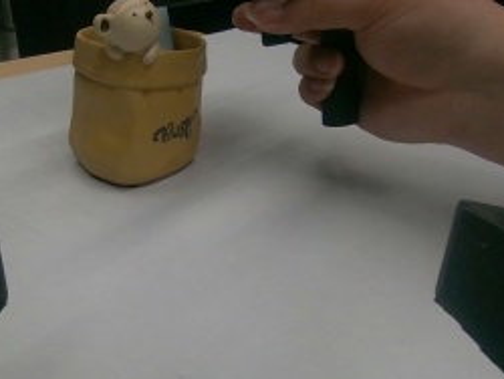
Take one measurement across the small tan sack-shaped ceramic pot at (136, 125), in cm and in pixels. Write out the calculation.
Real size ≈ 7.3 cm
Edge pixels: (132, 185), (139, 54)
Size in the image = sqrt((139 - 132)^2 + (185 - 54)^2) = 131 px
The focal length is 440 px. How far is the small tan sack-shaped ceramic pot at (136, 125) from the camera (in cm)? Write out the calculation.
Depth = focal length * real size / size in the image = 440 * 7.3 / 131 = 24.5 cm
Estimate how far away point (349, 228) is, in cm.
25.8
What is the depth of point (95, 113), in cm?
24.4
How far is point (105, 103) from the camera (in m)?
0.239
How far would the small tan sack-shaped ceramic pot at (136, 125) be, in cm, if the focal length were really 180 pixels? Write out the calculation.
Depth = focal length * real size / size in the image = 180 * 7.3 / 131 = 10.0 cm
